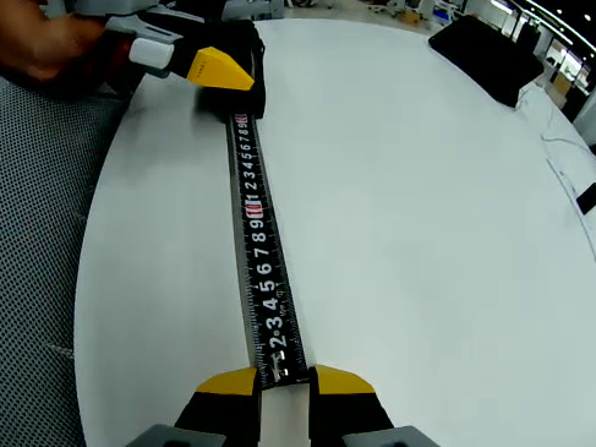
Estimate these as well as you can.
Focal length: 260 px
the black tape measure width across:
1.0 inches
estimated depth of the black tape measure:
4.9 inches
